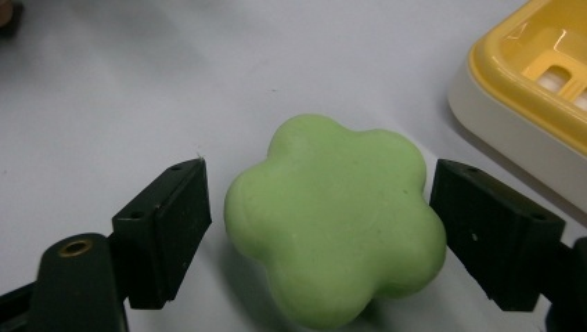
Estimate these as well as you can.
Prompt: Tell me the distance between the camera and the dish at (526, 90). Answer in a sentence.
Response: It's 4.0in away.

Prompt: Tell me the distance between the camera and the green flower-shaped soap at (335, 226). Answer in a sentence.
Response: It's 3.1in away.

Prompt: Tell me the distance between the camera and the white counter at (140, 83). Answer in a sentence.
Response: It's 5.8in away.

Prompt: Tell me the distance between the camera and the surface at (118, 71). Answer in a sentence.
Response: It's 6.0in away.

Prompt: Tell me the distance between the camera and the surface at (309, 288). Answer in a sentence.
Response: It's 2.9in away.

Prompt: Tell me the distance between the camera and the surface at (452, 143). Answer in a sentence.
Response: It's 5.2in away.

